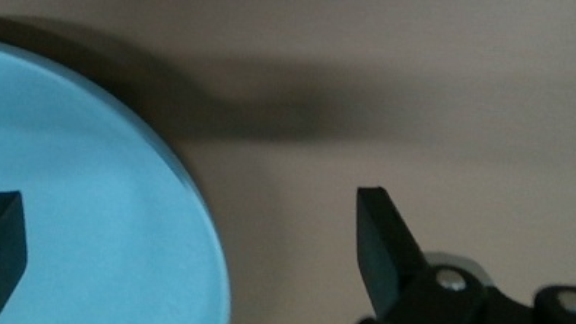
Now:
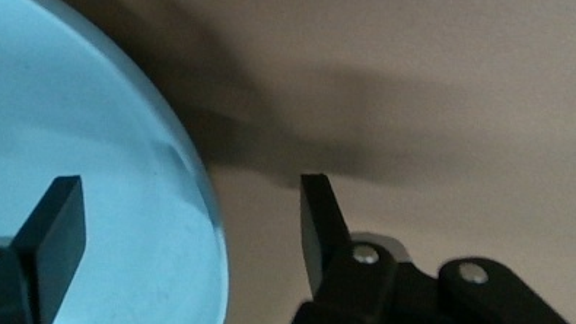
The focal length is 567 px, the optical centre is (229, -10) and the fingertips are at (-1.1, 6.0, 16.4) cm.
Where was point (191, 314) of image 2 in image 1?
[202, 322]
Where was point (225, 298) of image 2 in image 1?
[227, 293]
